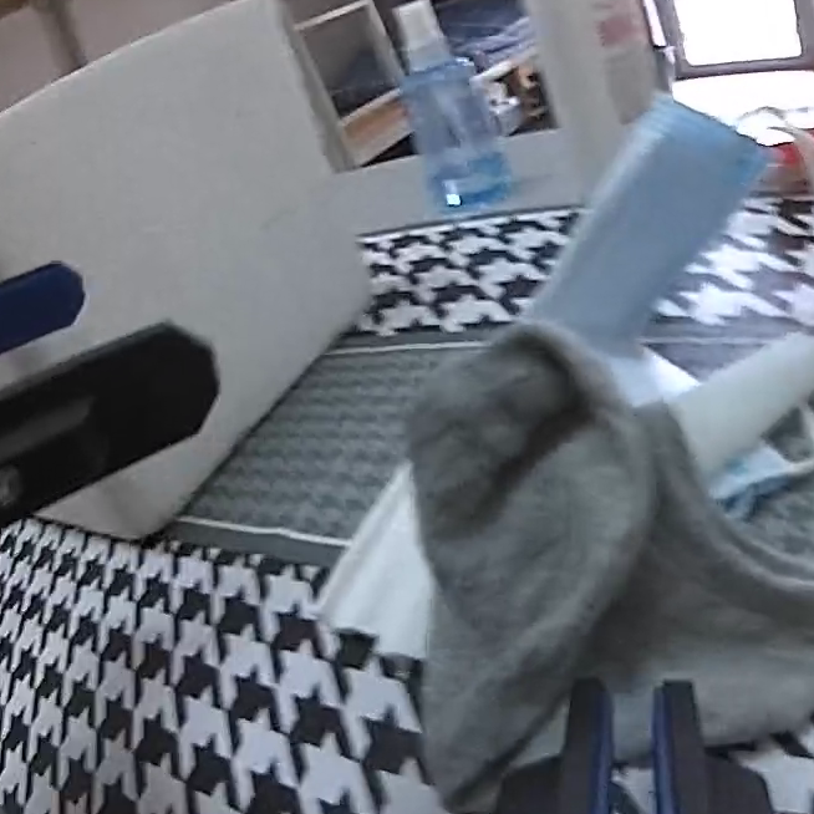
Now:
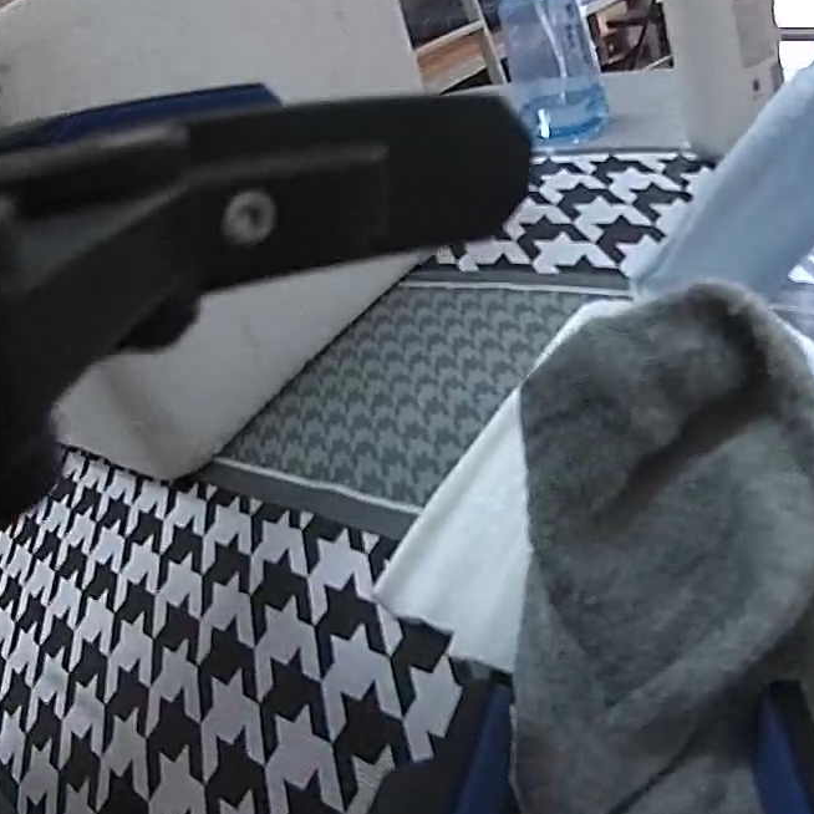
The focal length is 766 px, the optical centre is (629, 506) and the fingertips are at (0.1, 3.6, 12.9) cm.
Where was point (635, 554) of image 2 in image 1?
[499, 543]
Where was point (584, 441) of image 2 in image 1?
[448, 456]
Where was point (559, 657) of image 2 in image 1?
[445, 631]
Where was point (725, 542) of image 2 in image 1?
[567, 526]
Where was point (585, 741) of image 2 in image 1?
[469, 696]
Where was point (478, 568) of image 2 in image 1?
[397, 582]
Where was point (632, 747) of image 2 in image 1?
[508, 698]
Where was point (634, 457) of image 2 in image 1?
[492, 465]
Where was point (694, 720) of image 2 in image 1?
[559, 673]
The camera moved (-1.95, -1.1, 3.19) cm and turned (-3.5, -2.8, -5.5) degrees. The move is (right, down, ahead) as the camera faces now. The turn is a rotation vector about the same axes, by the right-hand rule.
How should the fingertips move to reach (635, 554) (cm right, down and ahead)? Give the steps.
Same point in image 1: (499, 543)
Lens distortion: small
With the camera's turn undone = (499, 543) rotated by (3.5, 2.8, 5.5) degrees = (537, 485)
Shift in x = 537 - 635 = -98 px
Pixels from centre = 537 - 629 = -92 px
Depth = (focal length · move right - pixels from centre · move ahead) / shift = (766 · (-1.95) - (-92) · 3.19) / (-98) = (-1493.7 - (-293.48)) / (-98) = -1200.22 / (-98) = 12.2 cm
Right of the camera = (x - centre x) · depth / focal length = (635 - 629) · 12.2 / 766 = 0.1 cm
Down from the camera = (y - centre y) · depth / focal length = (554 - 506) · 12.2 / 766 = 0.8 cm
Offset = (right, down, depth) - fingertips = (0.1, 0.8, 12.2) - (0.1, 3.6, 12.9) = (0.0, -2.8, -0.7) cm
Would closing now pinch that exact spot? no
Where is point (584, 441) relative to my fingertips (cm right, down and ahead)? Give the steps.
Same point in image 1: (448, 456)
Lens distortion: small
With the camera's turn undone = (448, 456) rotated by (3.5, 2.8, 5.5) degrees = (494, 394)
Shift in x = 494 - 584 = -90 px
Pixels from centre = 494 - 629 = -135 px
Depth = (focal length · move right - pixels from centre · move ahead) / shift = (766 · (-1.95) - (-135) · 3.19) / (-90) = (-1493.7 - (-430.65)) / (-90) = -1063.05 / (-90) = 11.8 cm
Right of the camera = (x - centre x) · depth / focal length = (584 - 629) · 11.8 / 766 = -0.7 cm
Down from the camera = (y - centre y) · depth / focal length = (441 - 506) · 11.8 / 766 = -1.0 cm
Offset = (right, down, depth) - fingertips = (-0.7, -1.0, 11.8) - (0.1, 3.6, 12.9) = (-0.8, -4.6, -1.1) cm
Would closing now pinch that exact spot? no
